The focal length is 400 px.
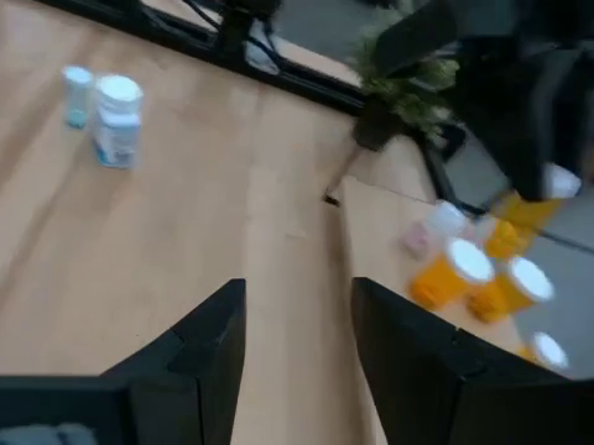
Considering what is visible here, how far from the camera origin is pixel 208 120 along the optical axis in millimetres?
527

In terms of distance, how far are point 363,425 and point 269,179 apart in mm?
291

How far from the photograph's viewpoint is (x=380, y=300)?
0.294 ft

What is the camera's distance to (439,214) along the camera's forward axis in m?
0.423

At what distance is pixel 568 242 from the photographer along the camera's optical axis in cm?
265.8

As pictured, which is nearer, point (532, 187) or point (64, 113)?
point (532, 187)

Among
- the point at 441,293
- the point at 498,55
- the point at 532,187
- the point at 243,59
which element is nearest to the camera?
the point at 498,55

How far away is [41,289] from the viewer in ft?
0.984

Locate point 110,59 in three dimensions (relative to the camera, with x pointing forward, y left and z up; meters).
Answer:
(0.524, 0.256, 0.224)

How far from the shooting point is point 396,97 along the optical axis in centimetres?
53.0

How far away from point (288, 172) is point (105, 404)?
1.652 feet

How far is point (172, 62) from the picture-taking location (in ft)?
1.910

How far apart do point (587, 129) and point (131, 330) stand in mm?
332

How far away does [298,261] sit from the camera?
438 millimetres

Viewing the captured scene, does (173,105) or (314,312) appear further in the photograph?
(173,105)

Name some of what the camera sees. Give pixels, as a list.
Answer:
- orange group (480, 283)

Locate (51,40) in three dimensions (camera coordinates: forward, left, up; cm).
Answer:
(49.7, 32.5, 24.2)

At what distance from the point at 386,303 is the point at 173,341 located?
4.6cm
